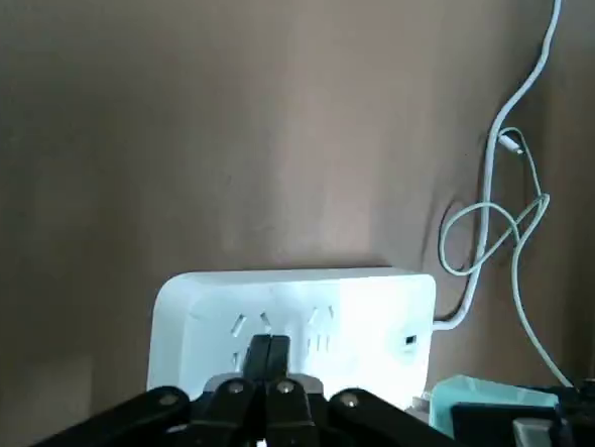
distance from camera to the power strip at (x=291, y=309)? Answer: About 170 millimeters.
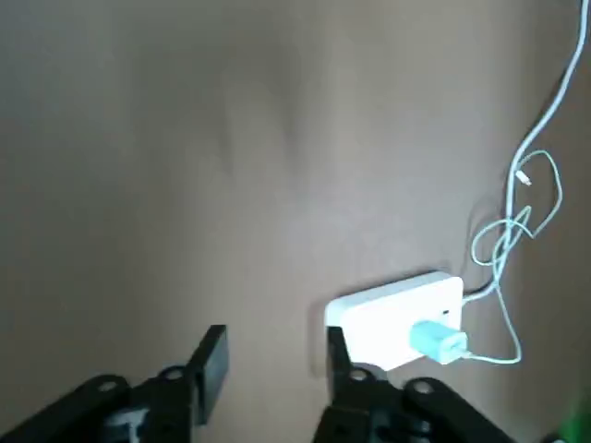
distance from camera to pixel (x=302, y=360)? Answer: About 361 millimeters.
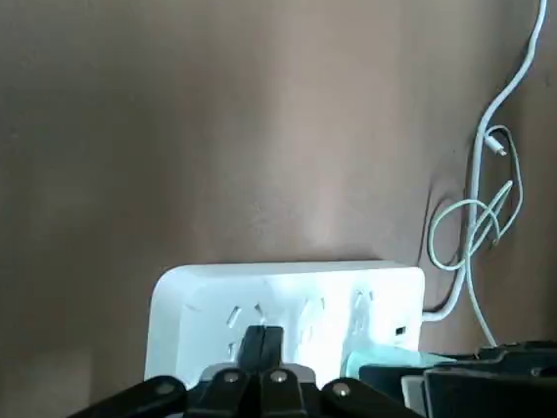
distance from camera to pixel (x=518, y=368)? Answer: About 162 millimeters.
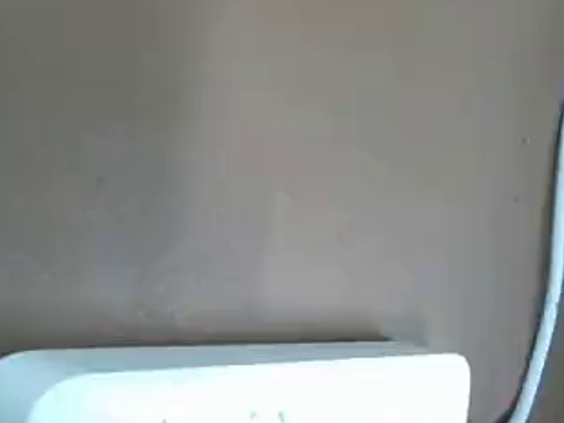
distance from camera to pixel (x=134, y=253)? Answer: About 183 millimeters.
